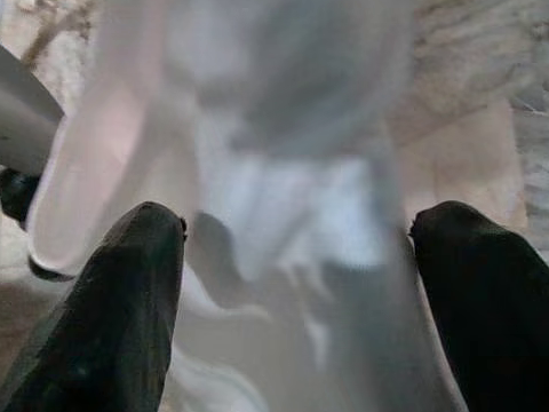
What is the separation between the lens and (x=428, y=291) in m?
0.082

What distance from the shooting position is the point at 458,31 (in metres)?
1.143

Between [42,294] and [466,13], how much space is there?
3.789ft

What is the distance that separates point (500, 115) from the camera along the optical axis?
1.068 m

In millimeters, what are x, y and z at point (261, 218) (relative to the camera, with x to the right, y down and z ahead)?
(-3, 3, 104)

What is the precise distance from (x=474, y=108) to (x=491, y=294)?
1103mm

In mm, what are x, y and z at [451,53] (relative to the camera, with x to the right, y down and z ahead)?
(422, -365, 1112)

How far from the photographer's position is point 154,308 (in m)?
0.072

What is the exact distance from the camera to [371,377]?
86 mm

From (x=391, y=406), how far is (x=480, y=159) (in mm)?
1031

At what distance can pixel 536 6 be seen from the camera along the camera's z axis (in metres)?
1.236

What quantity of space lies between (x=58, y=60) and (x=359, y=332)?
1023 millimetres

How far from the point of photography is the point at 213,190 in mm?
112

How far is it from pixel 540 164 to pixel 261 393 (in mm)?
1111

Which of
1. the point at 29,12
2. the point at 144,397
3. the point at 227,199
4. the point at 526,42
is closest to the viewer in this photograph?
the point at 144,397

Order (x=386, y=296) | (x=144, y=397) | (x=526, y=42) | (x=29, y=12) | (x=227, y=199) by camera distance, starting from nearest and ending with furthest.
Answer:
(x=144, y=397), (x=386, y=296), (x=227, y=199), (x=29, y=12), (x=526, y=42)

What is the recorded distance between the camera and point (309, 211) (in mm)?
98

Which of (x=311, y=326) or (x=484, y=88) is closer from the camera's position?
(x=311, y=326)

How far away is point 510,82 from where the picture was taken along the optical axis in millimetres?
1111

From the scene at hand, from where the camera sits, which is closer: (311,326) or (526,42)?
(311,326)

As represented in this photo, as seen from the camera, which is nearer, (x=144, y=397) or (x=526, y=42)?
(x=144, y=397)

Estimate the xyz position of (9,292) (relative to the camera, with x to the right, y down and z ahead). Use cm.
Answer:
(-44.8, 14.6, 77.7)

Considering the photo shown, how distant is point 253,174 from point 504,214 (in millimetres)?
991
